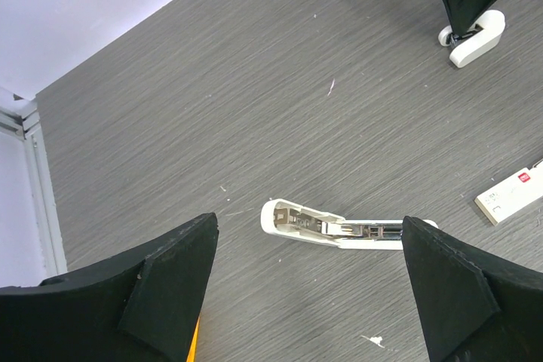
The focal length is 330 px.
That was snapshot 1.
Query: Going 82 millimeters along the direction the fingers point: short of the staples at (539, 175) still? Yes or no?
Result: yes
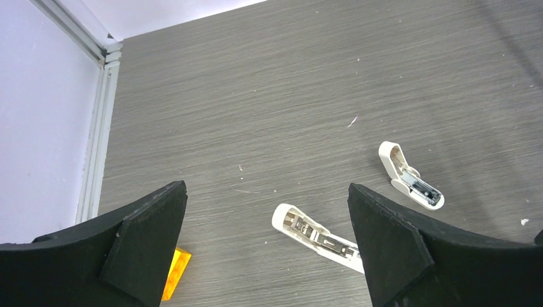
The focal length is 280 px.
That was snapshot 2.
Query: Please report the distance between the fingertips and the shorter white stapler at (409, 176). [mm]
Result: about 272 millimeters
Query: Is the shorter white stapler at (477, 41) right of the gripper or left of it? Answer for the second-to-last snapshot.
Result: right
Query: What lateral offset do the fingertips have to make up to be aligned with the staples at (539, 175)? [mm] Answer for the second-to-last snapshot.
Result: right by 215 millimeters
